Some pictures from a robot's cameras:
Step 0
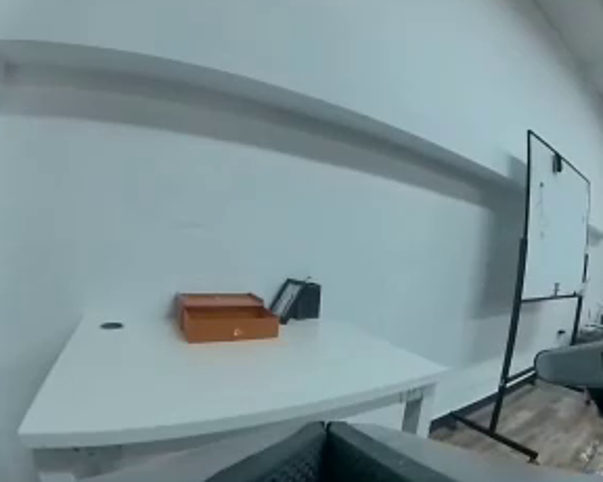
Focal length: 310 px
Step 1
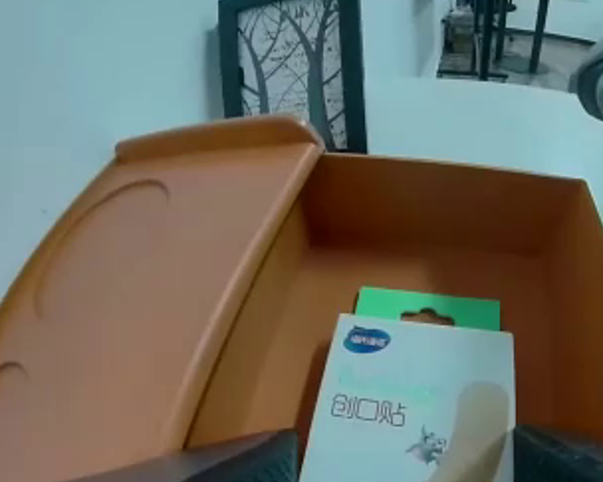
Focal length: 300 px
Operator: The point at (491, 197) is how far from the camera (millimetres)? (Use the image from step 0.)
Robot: 1890 mm
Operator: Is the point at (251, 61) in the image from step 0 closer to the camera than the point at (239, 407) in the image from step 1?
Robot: nope
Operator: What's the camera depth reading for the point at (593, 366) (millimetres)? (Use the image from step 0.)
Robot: 152 mm
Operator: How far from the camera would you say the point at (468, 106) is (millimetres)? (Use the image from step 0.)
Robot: 1515 mm
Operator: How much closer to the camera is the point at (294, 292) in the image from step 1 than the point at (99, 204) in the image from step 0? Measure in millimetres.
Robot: 766 mm
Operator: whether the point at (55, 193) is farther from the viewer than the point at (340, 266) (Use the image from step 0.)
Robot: nope
